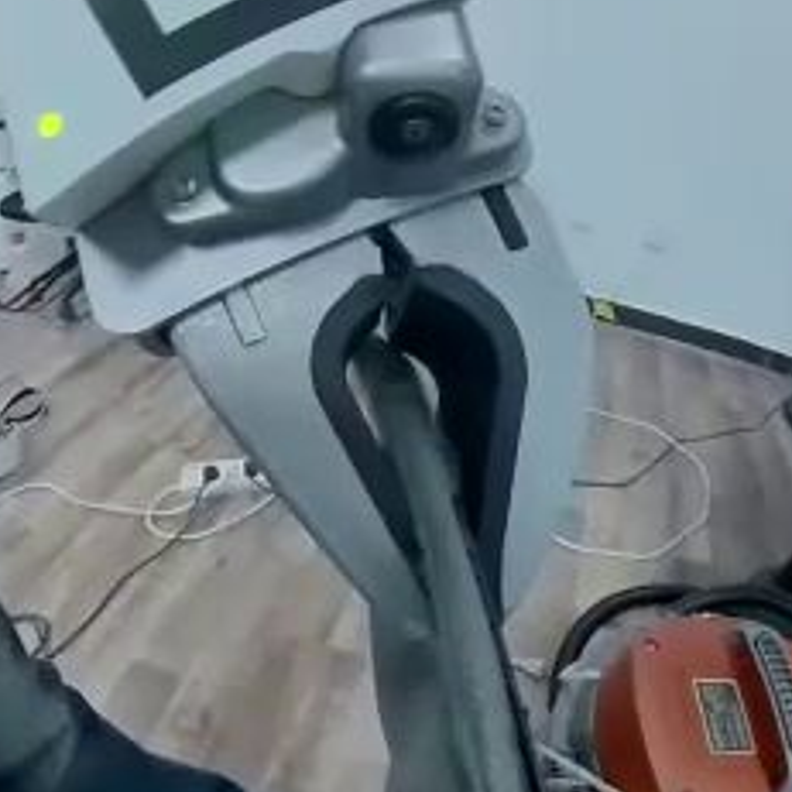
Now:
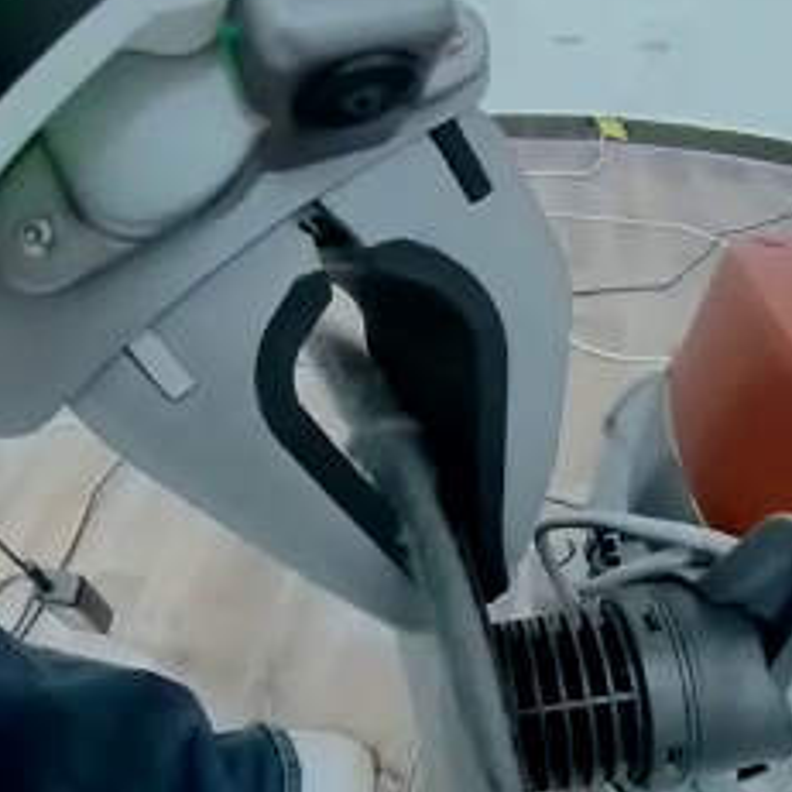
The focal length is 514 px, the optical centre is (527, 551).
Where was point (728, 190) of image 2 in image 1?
[691, 384]
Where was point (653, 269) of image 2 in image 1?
[616, 466]
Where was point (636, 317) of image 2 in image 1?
[595, 510]
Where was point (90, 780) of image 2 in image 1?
out of view
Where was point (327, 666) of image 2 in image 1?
[332, 777]
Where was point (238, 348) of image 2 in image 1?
moved
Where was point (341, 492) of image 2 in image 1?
moved
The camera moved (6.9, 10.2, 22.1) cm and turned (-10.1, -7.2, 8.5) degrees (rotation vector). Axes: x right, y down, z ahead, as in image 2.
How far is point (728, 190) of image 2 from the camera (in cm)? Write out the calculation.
In image 1: (691, 384)
Lens distortion: too large to triangulate
Depth by eye ≈ 121.9 cm
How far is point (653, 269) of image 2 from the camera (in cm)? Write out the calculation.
In image 1: (616, 466)
Lens distortion: too large to triangulate
Depth by eye ≈ 96.6 cm
